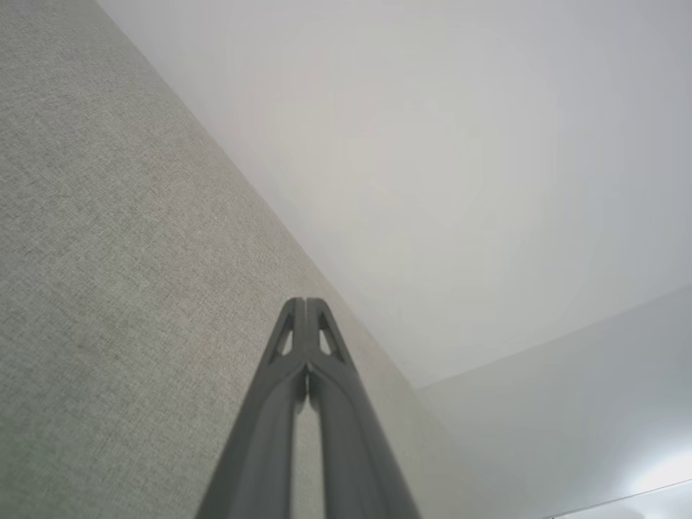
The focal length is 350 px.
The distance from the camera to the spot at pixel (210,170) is 33.6 centimetres.
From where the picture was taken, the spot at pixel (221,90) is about 50.9 centimetres away.
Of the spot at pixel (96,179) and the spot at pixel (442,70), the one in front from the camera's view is the spot at pixel (96,179).
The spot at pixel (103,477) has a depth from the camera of 13.9 centimetres.
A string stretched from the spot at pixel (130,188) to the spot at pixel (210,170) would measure 11.9 centimetres.
